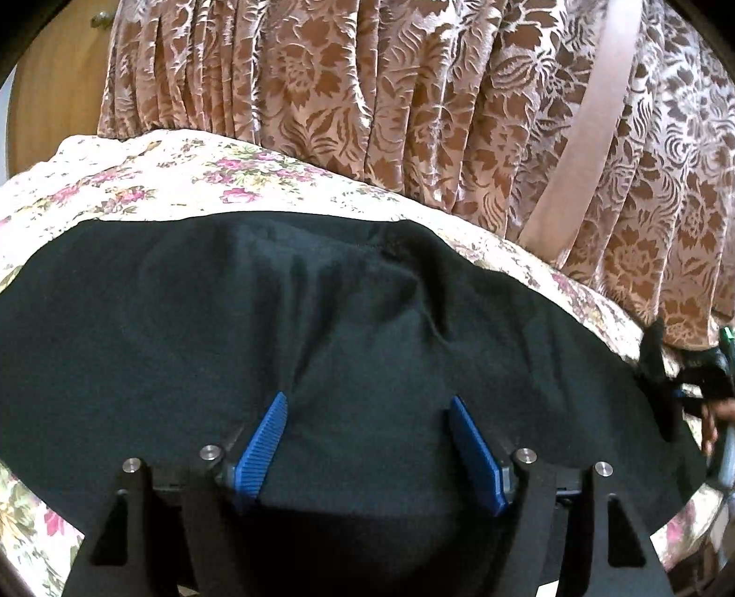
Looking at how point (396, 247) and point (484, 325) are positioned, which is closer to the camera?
point (484, 325)

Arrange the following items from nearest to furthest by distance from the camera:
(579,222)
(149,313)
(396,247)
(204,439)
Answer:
(204,439), (149,313), (396,247), (579,222)

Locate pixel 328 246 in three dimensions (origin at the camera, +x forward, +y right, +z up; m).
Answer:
(0.183, -0.025, 0.033)

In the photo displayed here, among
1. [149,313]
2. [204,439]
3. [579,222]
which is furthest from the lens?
[579,222]

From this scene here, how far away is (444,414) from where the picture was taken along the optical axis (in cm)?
12.1

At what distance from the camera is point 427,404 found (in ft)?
0.408

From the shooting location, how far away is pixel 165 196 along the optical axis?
10.56 inches

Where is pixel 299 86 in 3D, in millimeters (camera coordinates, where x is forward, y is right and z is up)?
(402, -118, 379)

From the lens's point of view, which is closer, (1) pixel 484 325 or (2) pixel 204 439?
(2) pixel 204 439

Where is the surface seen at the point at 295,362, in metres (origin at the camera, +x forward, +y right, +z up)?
(0.129, -0.034, -0.029)

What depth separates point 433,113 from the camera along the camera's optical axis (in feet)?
1.354

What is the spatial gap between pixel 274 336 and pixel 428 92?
1.533ft

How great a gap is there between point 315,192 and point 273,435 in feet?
1.112

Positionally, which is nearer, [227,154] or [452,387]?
[452,387]

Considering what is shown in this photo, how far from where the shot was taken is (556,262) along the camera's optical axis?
50.0 cm

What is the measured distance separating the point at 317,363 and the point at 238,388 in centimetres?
3.9

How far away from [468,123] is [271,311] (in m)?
0.467

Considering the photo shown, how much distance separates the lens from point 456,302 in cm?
16.8

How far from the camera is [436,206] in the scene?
53.9 cm

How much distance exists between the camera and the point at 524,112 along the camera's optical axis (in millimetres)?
353

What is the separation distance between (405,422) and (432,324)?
60 mm

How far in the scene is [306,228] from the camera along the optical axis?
0.195m

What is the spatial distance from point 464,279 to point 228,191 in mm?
296
